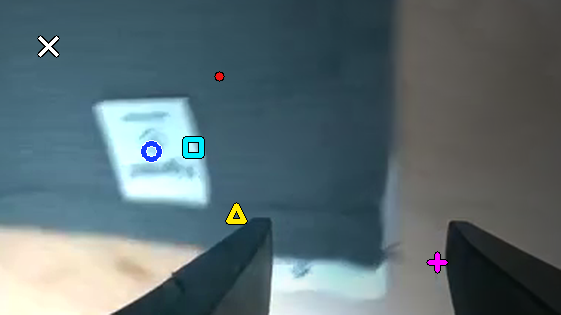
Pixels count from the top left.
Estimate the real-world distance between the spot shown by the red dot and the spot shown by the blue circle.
1.2 inches.
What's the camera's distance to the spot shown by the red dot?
4.7 inches.
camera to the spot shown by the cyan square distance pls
5.1 inches.
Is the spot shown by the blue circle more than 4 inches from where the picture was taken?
Yes.
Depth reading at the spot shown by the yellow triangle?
5.4 inches.
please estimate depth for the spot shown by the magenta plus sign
5.2 inches.
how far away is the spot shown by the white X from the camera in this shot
5.0 inches.
